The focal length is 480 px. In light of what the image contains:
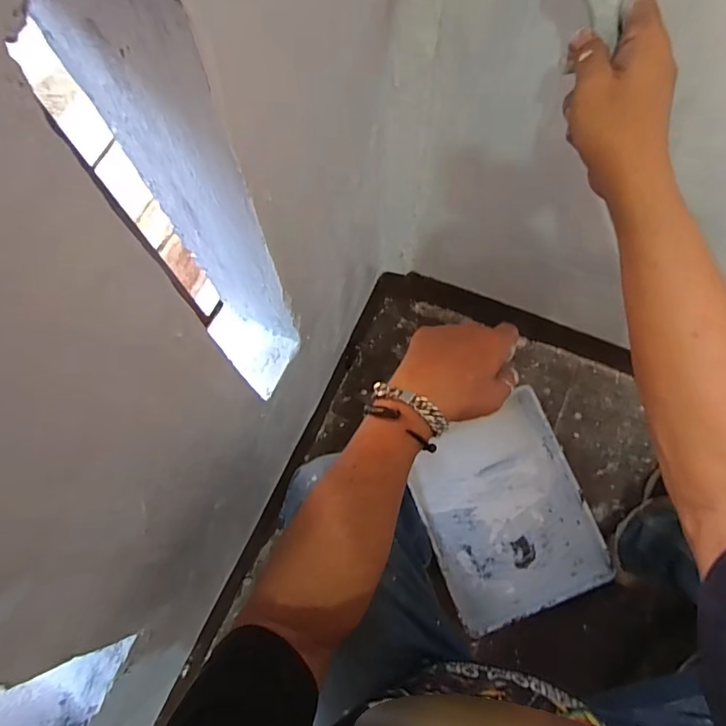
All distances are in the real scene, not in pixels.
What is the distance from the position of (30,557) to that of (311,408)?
0.583m

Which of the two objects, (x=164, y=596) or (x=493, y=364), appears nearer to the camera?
(x=493, y=364)

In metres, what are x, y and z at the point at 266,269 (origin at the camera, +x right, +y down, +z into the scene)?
(-0.096, -0.093, 0.477)

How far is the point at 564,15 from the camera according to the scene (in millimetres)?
454

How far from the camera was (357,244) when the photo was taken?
0.738 m

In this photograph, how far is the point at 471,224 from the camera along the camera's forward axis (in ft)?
2.623

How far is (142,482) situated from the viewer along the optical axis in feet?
1.285

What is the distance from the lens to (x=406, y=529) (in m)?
0.500

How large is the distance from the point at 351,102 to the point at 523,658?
88.9 cm

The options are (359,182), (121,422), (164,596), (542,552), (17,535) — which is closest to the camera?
(17,535)

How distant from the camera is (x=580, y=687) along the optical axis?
771 mm

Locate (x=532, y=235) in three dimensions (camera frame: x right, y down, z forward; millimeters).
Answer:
(268, -201, 758)

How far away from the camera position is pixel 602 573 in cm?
83.1

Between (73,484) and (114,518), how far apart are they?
0.079m

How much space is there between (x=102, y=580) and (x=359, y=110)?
1.752 ft

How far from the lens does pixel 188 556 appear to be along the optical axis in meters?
0.570

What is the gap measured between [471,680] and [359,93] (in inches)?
23.22

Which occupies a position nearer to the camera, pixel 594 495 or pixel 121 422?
pixel 121 422

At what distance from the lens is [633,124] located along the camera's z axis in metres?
0.305

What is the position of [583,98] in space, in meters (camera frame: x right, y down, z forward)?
(0.149, -0.178, 0.323)

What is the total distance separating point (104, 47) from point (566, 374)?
0.953 meters

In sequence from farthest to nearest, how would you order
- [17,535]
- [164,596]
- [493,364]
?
1. [164,596]
2. [493,364]
3. [17,535]
